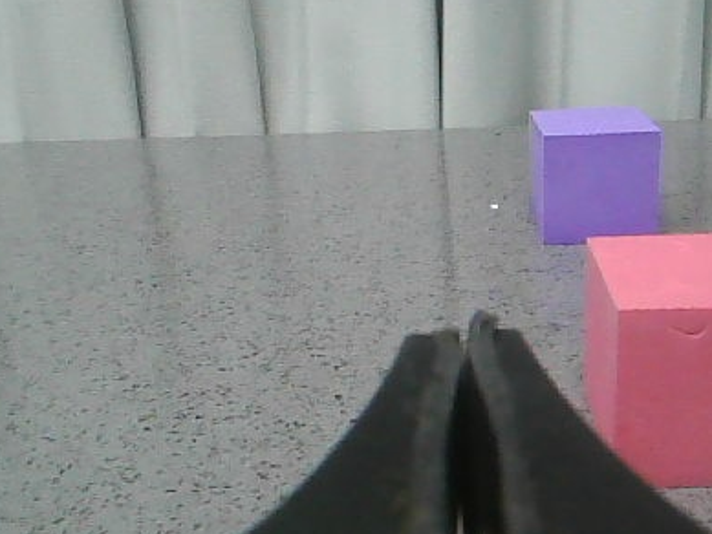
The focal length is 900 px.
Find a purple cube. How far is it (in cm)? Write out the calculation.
Pixel: (595, 154)
Endpoints: (534, 176), (658, 172)
Size in the image = √((658 − 534)² + (176 − 172)²) = 124 px
Physical size ≈ 6.4 cm
Distance = focal length × physical size ÷ size in the image = 900 × 6.4 ÷ 124 = 46.5 cm
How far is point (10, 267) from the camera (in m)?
0.469
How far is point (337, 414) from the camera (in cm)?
32.1
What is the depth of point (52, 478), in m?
0.291
